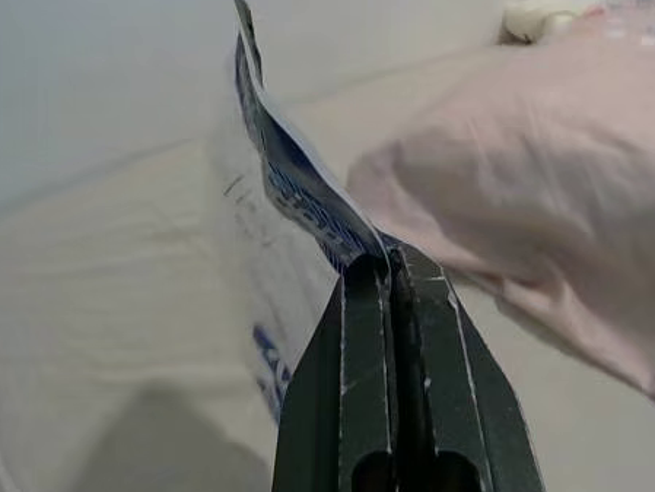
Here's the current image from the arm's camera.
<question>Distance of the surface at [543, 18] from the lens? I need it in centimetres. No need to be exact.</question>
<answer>roughly 104 centimetres</answer>
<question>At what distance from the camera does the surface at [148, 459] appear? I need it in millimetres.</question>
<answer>roughly 480 millimetres</answer>
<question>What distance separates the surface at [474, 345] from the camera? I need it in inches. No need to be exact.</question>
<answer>roughly 3 inches</answer>
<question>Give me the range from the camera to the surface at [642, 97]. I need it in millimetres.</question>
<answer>roughly 494 millimetres</answer>
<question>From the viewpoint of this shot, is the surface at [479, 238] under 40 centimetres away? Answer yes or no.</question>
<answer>no</answer>
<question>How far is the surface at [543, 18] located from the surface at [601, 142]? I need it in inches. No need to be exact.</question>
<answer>roughly 27 inches</answer>
